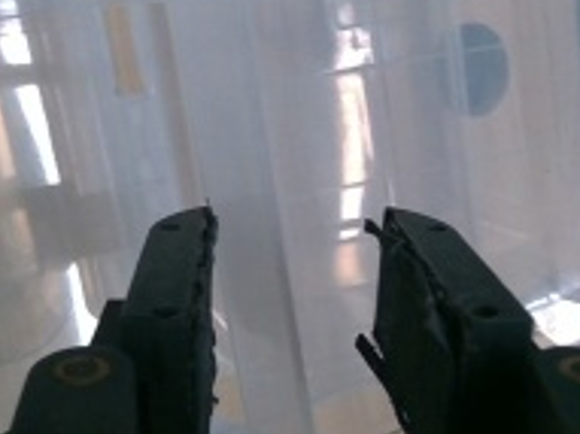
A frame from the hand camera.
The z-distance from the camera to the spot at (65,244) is 0.258 m.
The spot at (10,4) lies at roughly 0.234 m from the camera.
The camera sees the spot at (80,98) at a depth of 0.250 m.
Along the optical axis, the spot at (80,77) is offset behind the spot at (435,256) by 0.158 m.
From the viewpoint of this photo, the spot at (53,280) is 0.258 m away.
